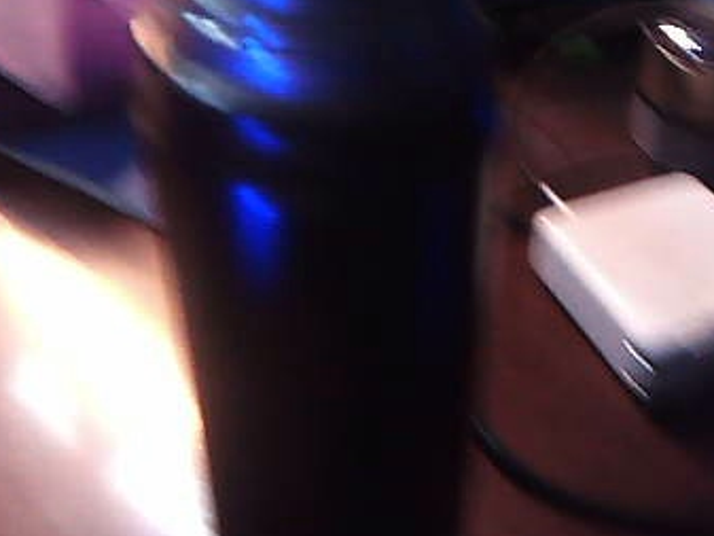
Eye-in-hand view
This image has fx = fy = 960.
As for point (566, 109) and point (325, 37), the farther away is point (566, 109).
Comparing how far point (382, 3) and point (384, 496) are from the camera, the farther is point (384, 496).
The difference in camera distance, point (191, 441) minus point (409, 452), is twelve centimetres.
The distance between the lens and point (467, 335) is nineteen centimetres.
